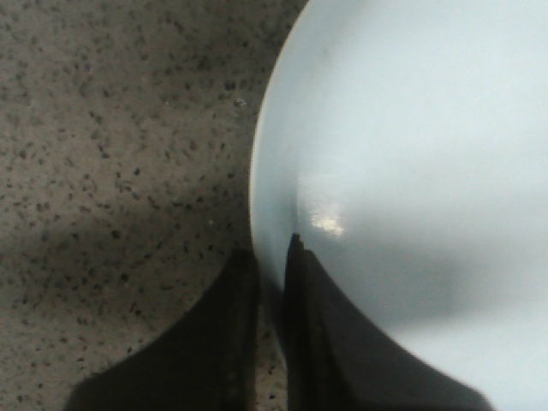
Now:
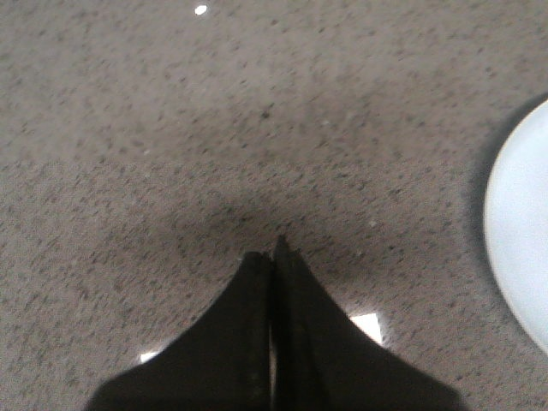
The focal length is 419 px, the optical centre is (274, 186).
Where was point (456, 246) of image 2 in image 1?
out of view
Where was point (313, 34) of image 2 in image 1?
out of view
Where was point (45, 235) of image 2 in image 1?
out of view
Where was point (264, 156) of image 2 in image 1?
out of view
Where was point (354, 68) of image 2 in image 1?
out of view
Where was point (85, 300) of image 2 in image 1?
out of view
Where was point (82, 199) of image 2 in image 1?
out of view
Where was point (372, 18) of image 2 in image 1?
out of view
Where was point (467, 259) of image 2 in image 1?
out of view
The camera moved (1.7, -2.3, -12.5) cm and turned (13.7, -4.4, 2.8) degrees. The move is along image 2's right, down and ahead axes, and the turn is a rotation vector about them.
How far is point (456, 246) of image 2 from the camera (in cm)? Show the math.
In image 1: out of view, so can't triangulate
Depth: about 25.1 cm
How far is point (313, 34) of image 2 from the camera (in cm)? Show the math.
In image 1: out of view, so can't triangulate
Depth: about 27.5 cm
